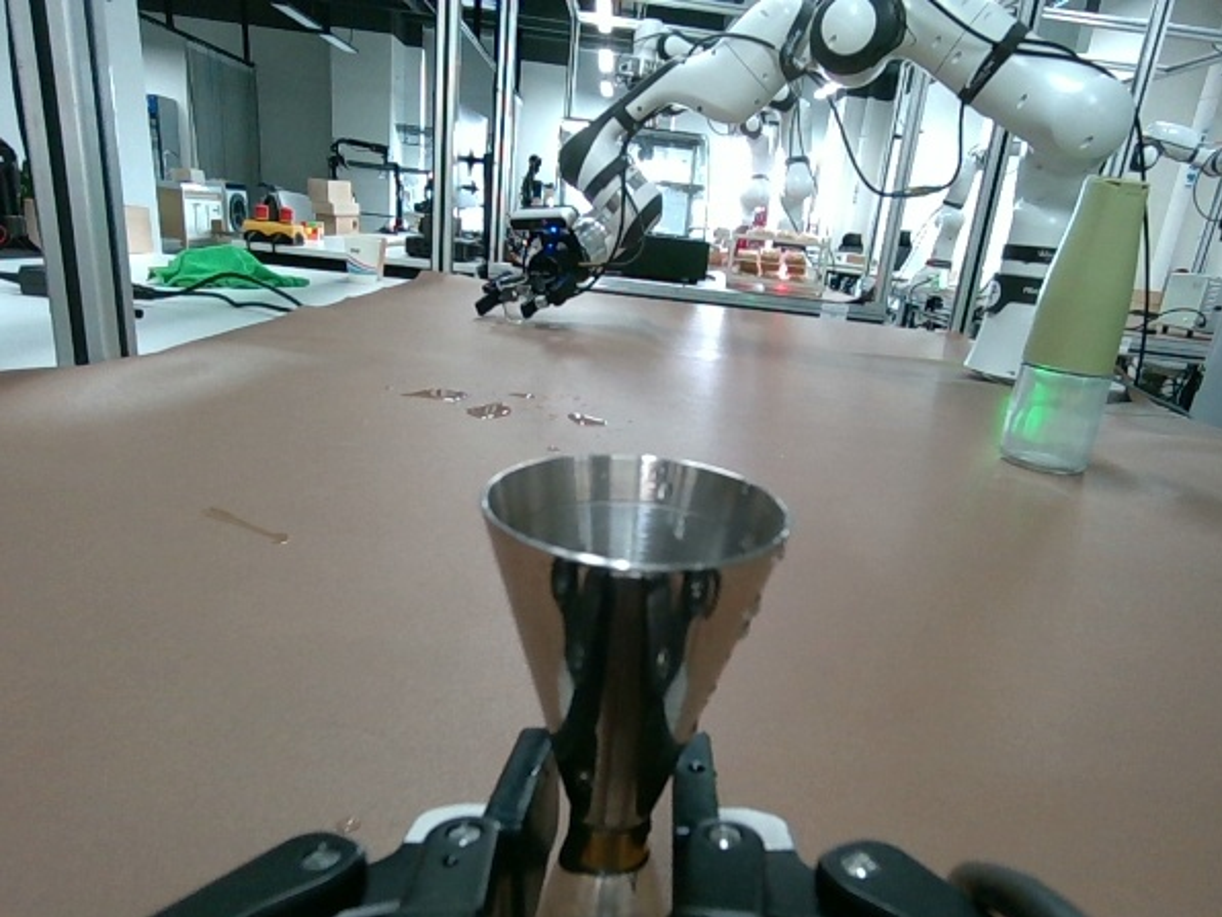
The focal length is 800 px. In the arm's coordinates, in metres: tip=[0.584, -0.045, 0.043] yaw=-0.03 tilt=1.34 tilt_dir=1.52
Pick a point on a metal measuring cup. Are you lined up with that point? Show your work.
Metal measuring cup: pixel (632, 595)
Where the gripper would land if lowered straight down: (612, 801)
Gap right in the picture ≈ 0.000 m
Gap up in the picture ≈ -0.041 m (measured in the arm's xy plane; from this camera angle, the point appears above the landing spot)
Picture right, in the arm's axes = (cos(yaw), sin(yaw)) = (cos(-0.03), sin(-0.03)) = (1.000, -0.030)
Picture up, in the arm's axes = (-sin(yaw), cos(yaw)) = (0.030, 1.000)
Move = gap right · picture right + gap up · picture up = 0.000 · (1.000, -0.030) + (-0.041) · (0.030, 1.000) = (-0.001, -0.041) m
New position = tip + move = (0.584, -0.045) + (-0.001, -0.041) = (0.583, -0.086) m
Length of the move = √((-0.001)² + (-0.041)²) = 0.041 m
Lined up (within 0.02 m)? 0.041 ≥ 0.02, so no
